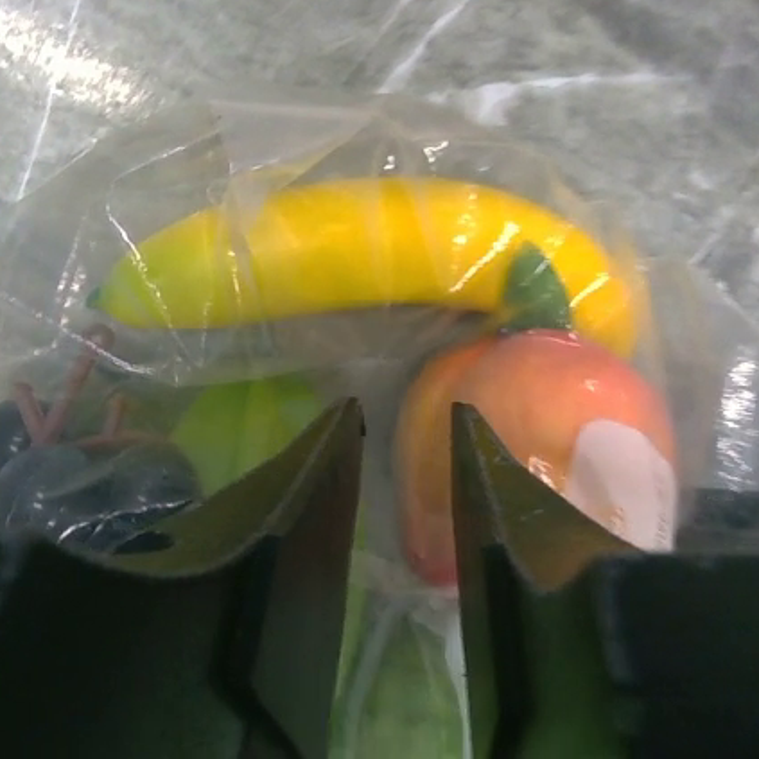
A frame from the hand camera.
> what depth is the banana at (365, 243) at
The depth is 16.6 cm.
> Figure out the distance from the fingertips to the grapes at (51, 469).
Distance is 8.1 cm.
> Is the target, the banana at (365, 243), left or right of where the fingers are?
Left.
